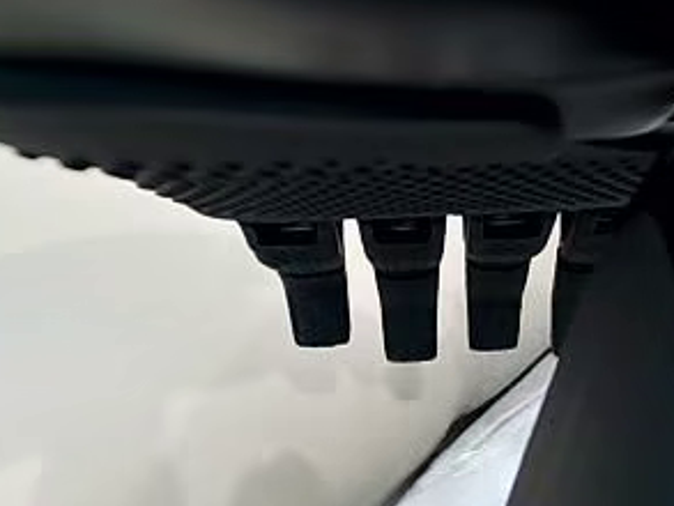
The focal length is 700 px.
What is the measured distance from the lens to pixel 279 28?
0.063 m

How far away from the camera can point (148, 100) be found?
2.78 inches

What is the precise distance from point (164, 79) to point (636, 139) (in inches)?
1.88

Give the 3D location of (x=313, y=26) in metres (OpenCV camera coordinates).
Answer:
(-0.002, -0.020, 0.062)

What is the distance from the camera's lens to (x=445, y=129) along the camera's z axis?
70mm

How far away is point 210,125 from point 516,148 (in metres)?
0.032

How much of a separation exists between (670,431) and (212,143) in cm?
5.5

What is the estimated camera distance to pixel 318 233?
127 millimetres

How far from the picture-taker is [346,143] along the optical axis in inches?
2.95

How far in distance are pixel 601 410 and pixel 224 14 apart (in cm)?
5.5

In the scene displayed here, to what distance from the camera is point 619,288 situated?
73mm

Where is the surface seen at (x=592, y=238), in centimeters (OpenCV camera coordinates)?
(3.8, -0.2, 10.0)

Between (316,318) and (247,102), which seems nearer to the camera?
(247,102)

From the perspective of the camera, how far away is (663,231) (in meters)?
0.066

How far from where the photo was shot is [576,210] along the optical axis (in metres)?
0.095

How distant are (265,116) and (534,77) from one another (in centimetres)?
2.6

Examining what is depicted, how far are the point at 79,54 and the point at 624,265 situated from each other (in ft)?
0.189

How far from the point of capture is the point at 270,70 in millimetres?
67

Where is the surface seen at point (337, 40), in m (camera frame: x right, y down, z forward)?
(0.000, -0.019, 0.063)

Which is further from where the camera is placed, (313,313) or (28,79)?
(313,313)
